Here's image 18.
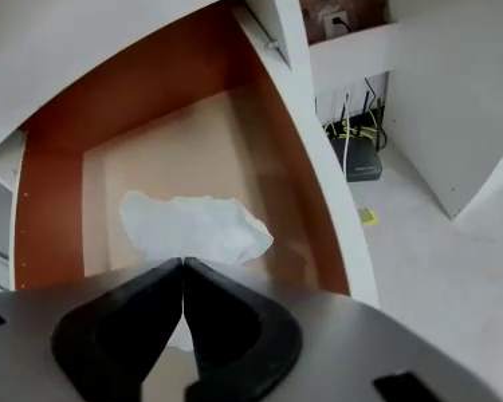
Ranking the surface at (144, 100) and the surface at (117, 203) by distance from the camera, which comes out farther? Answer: The surface at (117, 203).
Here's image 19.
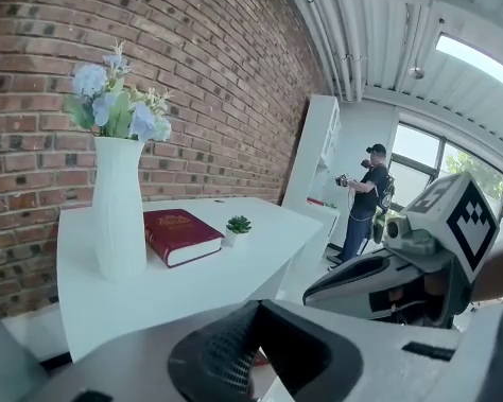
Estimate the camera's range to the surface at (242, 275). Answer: About 33.8 centimeters.
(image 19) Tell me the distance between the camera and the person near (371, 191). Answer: About 155.2 centimeters.
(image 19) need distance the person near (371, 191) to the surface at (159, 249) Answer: About 199.6 centimeters.
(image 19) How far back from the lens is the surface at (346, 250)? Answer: About 181.1 centimeters.
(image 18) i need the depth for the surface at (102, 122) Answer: About 19.3 centimeters.
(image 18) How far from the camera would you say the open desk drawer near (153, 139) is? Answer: About 22.4 centimeters.
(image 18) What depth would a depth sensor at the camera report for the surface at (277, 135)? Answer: About 19.5 centimeters.
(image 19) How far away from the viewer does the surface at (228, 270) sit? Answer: About 34.4 centimeters.
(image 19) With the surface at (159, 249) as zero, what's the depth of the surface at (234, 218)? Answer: About 15.9 centimeters.
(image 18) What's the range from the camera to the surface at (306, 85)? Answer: About 11.9 centimeters.
